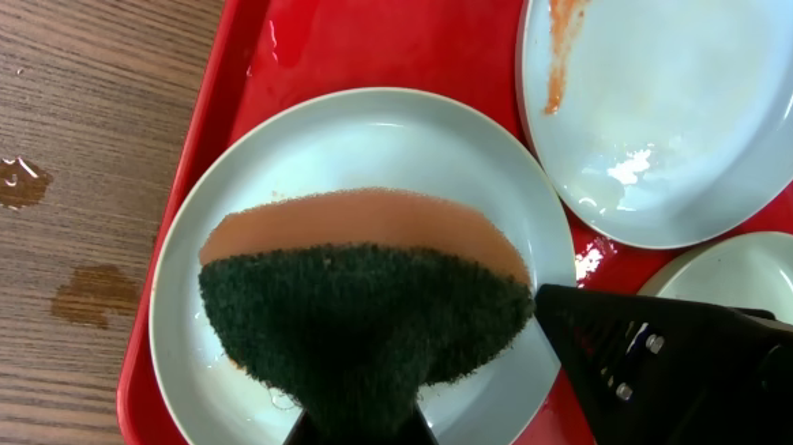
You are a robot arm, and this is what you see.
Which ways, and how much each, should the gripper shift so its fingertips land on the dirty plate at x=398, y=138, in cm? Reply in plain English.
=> 1.5 centimetres right, 3.0 centimetres up and 12.3 centimetres forward to reach the dirty plate at x=398, y=138.
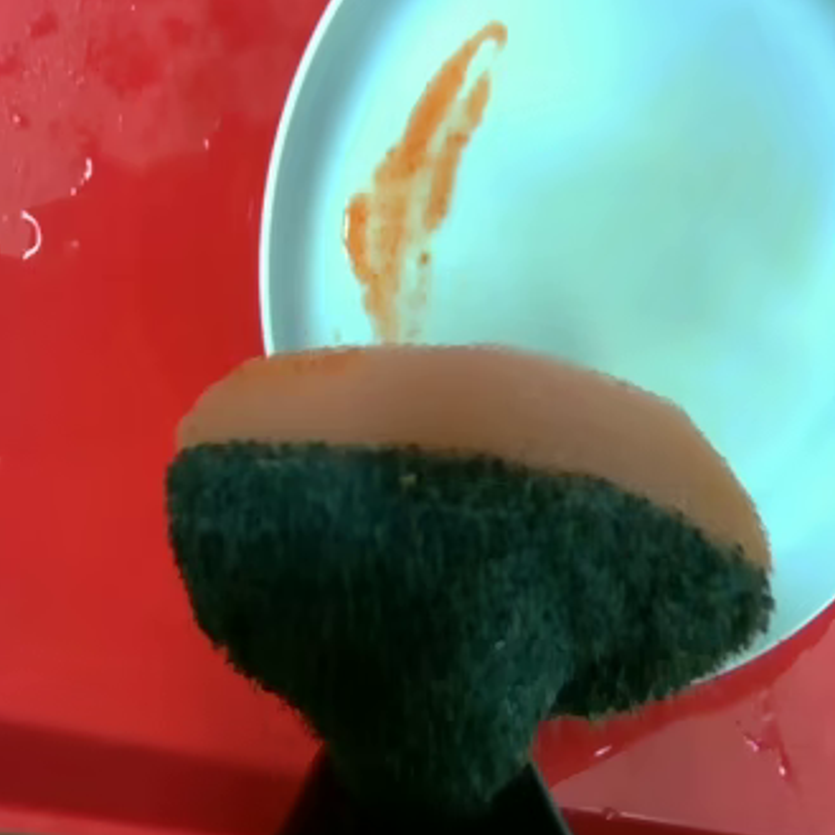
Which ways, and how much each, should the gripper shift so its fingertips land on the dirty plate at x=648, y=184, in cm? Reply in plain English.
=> 5.2 centimetres right, 4.3 centimetres up and 12.9 centimetres forward to reach the dirty plate at x=648, y=184.
